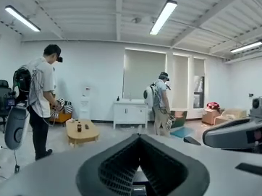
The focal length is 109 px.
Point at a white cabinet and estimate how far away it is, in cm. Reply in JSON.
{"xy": [130, 112], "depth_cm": 314.2}
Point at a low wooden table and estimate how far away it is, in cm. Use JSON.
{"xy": [85, 135], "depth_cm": 146.4}
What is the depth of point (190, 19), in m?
2.41
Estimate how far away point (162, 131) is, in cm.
234.0
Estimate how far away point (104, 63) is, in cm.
356.1
